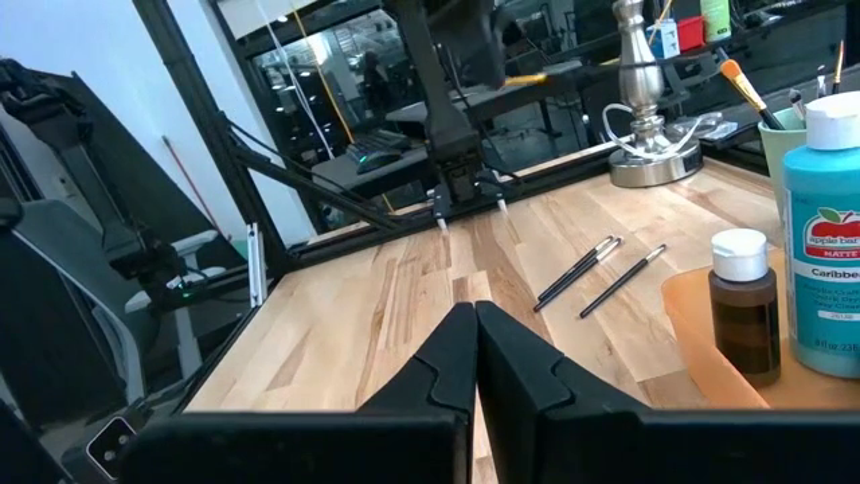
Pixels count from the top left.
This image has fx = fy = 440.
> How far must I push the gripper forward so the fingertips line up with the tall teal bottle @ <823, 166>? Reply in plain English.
Measured along the approach axis, the fingertips are short of the tall teal bottle @ <823, 166> by 12.2 centimeters.
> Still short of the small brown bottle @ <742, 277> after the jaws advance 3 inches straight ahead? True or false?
True
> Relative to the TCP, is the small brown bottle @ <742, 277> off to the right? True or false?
True
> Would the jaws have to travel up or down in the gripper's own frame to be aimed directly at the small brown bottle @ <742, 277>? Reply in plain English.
In gripper coordinates, pointing straight at the small brown bottle @ <742, 277> requires the gripper to move down.
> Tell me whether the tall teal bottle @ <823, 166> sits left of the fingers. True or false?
False
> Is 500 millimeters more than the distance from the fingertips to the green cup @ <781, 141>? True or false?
True
